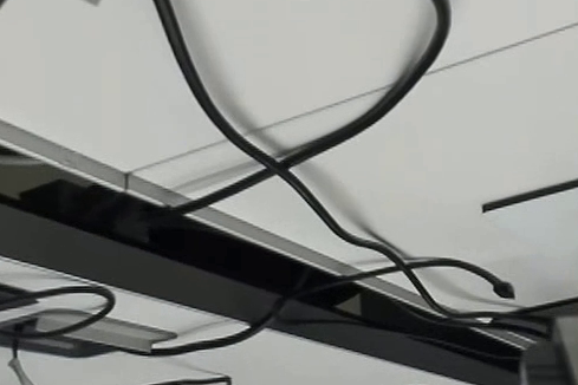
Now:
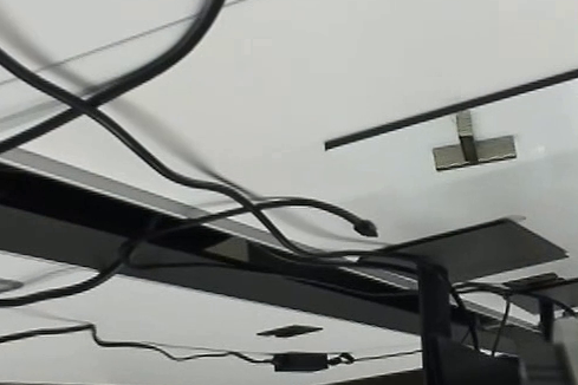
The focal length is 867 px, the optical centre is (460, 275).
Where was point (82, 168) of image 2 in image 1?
[257, 225]
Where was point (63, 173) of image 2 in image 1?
[242, 230]
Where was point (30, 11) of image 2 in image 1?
[250, 80]
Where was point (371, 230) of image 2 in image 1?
[509, 292]
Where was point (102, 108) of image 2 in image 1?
[292, 169]
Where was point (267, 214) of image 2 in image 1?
[417, 273]
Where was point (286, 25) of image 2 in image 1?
[471, 94]
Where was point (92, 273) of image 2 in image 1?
[243, 326]
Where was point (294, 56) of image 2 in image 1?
[472, 122]
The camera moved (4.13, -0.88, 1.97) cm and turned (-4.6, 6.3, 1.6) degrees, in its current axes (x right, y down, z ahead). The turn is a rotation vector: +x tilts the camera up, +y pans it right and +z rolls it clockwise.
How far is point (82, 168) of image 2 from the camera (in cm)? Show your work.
In image 1: (257, 225)
Lens distortion: small
Without the rotation = (257, 225) rotated by (4.6, -6.3, -1.6) degrees = (149, 159)
Shift in x = 149 - 82 = 67 px
Pixels from centre = 149 - 460 = -311 px
Depth = (focal length × move right - pixels from centre × move ahead) / shift = (867 × 4.13 - (-311) × 1.97) / 67 = (3580.71 - (-612.67)) / 67 = 4193.38 / 67 = 62.6 cm
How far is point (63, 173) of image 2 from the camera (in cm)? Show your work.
In image 1: (242, 230)
Lens distortion: small
Without the rotation = (242, 230) rotated by (4.6, -6.3, -1.6) degrees = (133, 165)
Shift in x = 133 - 63 = 70 px
Pixels from centre = 133 - 460 = -327 px
Depth = (focal length × move right - pixels from centre × move ahead) / shift = (867 × 4.13 - (-327) × 1.97) / 70 = (3580.71 - (-644.19)) / 70 = 4224.9 / 70 = 60.4 cm
